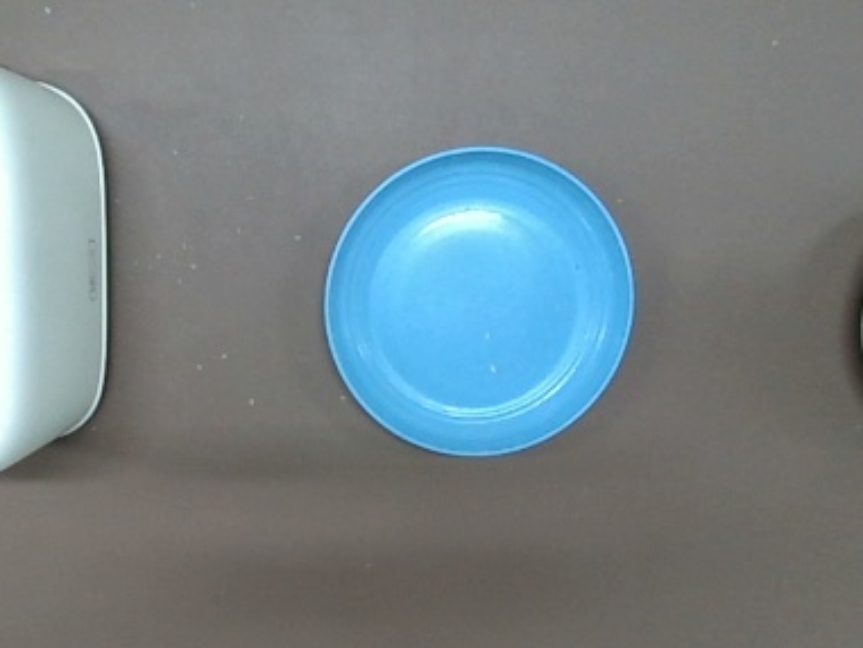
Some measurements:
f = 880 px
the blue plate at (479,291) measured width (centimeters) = 20
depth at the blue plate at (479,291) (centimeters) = 58
